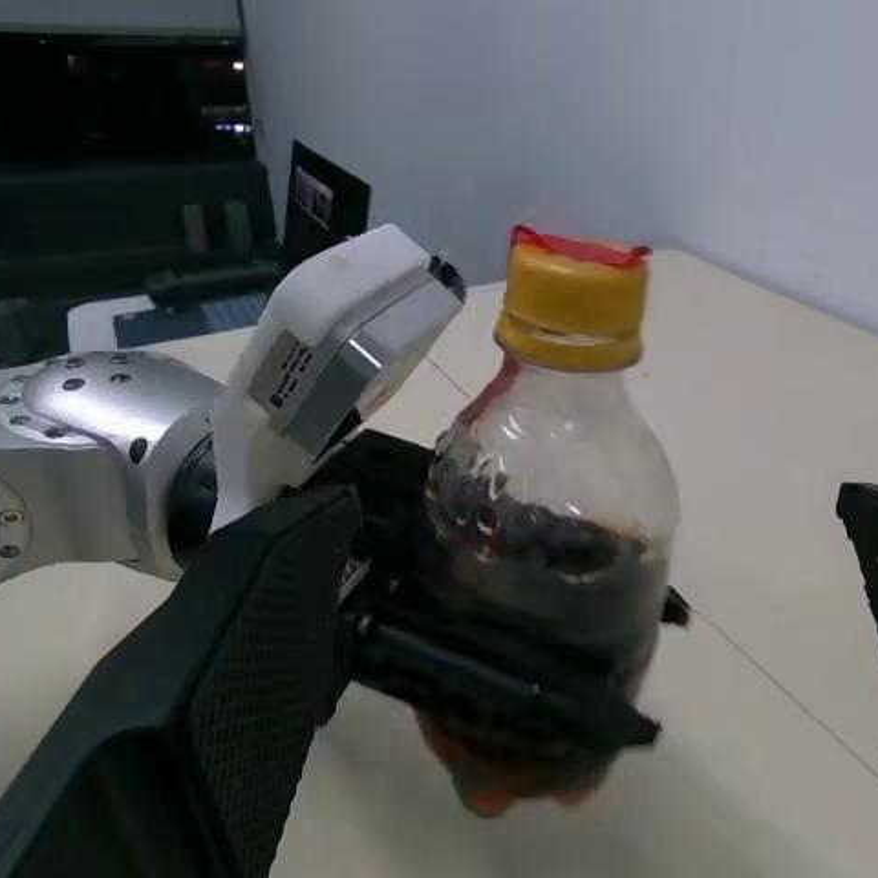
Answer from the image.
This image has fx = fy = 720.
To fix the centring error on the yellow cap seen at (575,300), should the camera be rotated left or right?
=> Right.
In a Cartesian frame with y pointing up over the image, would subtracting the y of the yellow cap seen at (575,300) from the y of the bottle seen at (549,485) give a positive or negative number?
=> Negative.
